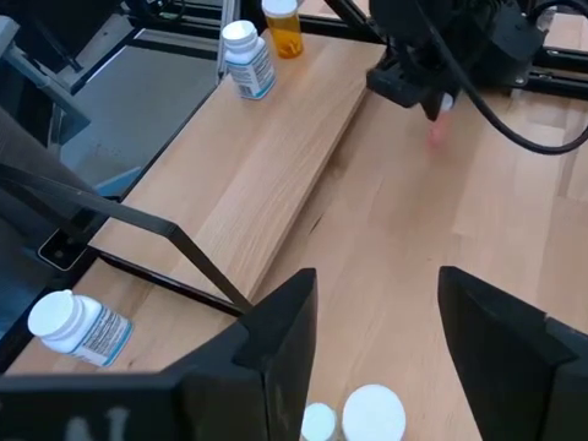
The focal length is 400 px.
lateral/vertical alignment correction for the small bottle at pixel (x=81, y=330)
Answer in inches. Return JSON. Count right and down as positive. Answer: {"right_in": -9.7, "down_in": 6.3}
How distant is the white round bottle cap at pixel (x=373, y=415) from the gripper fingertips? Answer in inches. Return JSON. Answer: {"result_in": 8.3}
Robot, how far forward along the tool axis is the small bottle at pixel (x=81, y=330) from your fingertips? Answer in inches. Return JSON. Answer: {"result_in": 7.7}
